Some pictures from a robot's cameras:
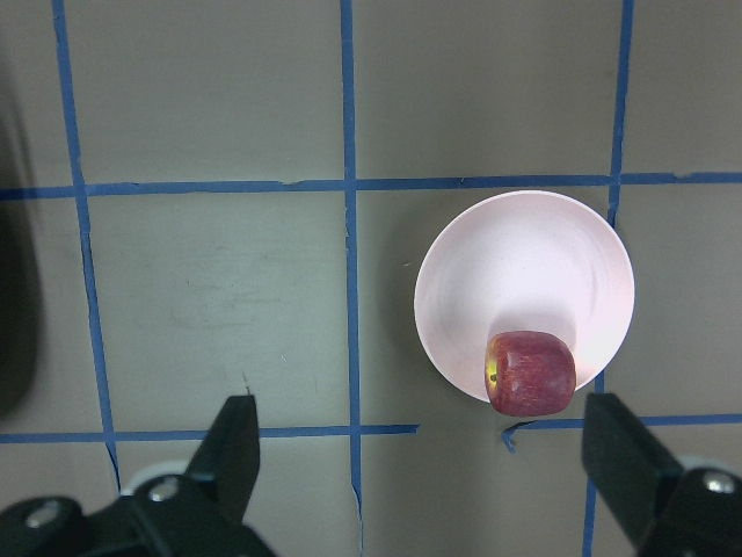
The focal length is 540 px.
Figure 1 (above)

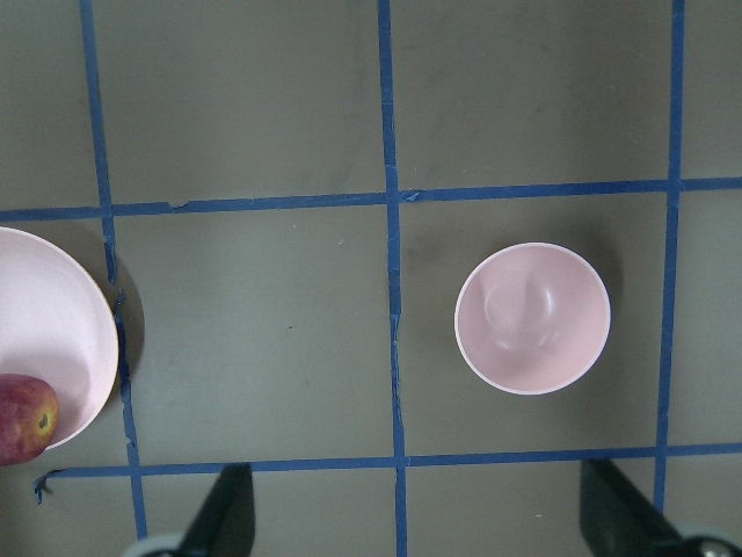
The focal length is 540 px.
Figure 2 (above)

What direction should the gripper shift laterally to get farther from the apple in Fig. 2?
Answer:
right
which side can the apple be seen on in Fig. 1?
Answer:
right
